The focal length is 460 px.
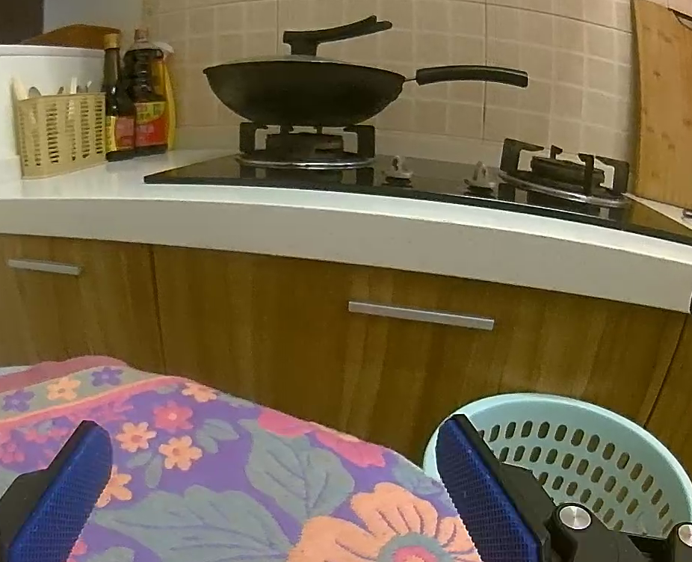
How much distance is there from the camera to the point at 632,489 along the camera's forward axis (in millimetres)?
376

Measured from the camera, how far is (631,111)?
82.5cm

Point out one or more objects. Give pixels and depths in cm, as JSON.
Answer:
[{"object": "flowered cloth", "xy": [202, 555], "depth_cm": 18.9}]

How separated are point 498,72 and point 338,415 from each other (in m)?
0.533

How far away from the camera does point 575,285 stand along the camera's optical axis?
1.293 ft

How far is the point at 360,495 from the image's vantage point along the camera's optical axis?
0.776 ft

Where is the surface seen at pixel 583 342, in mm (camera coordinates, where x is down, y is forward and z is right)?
(60, 429, 248)

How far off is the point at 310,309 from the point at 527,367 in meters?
0.237

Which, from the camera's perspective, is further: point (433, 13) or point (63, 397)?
point (433, 13)

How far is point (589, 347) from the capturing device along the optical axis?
1.409 ft

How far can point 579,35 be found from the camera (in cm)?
79.6

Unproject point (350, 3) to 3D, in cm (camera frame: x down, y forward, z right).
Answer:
(-59.8, 86.6, 3.1)

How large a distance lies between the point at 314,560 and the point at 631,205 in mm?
656

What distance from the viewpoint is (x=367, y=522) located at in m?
0.220

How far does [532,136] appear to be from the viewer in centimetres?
89.7

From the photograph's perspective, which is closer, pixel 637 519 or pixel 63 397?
pixel 63 397

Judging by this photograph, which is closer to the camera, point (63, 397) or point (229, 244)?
point (63, 397)
